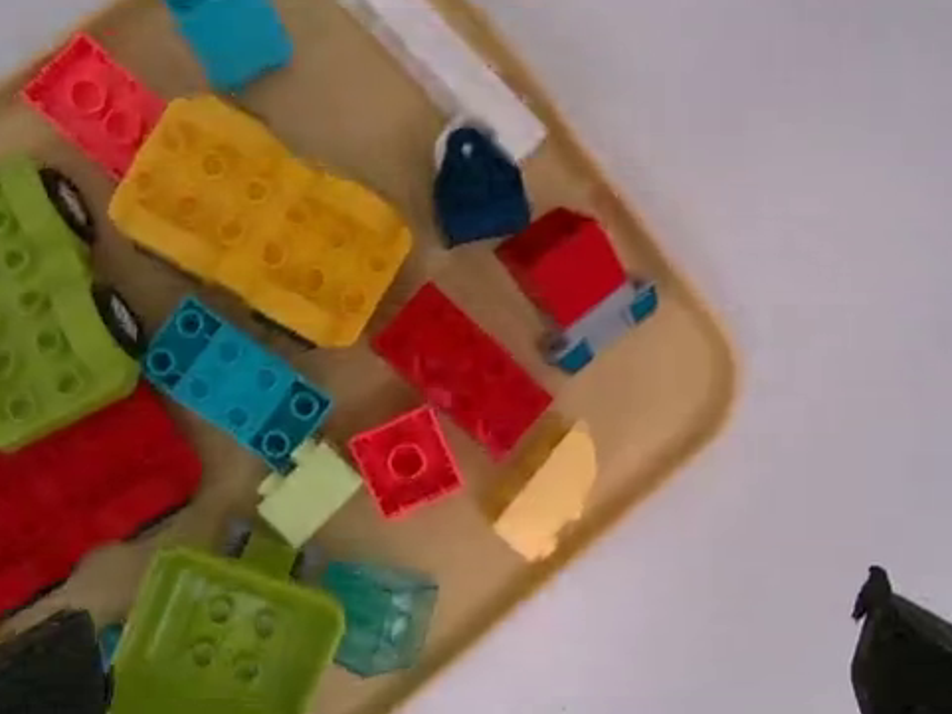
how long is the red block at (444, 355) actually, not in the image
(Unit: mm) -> 62 millimeters
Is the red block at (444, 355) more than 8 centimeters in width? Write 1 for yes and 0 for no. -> 0
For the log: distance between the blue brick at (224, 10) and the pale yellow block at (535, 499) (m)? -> 0.204 meters
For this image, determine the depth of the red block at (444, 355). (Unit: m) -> 0.278 meters
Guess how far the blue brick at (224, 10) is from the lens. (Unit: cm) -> 27.0 centimeters
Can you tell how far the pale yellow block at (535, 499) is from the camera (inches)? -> 10.7 inches
